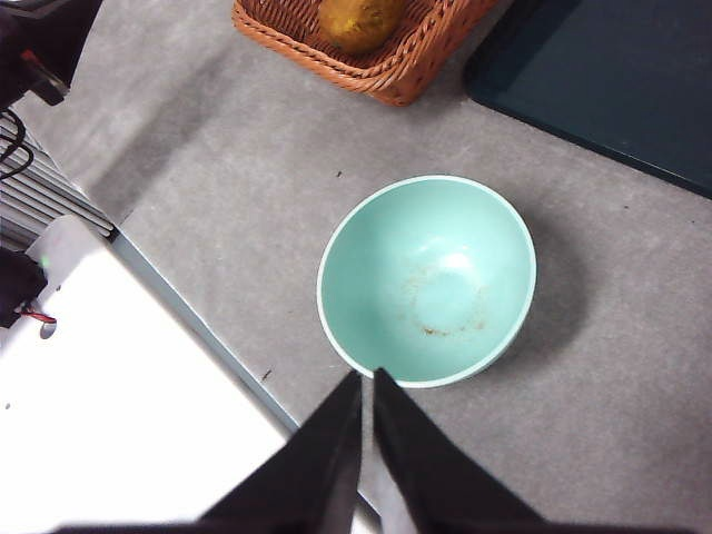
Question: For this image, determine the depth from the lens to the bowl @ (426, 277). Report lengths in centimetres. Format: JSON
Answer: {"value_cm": 32.5}

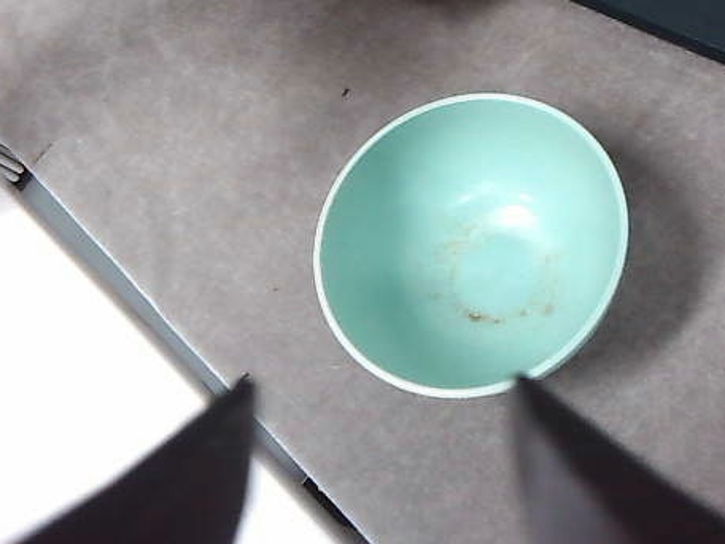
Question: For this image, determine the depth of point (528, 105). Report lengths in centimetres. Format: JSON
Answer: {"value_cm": 27.1}

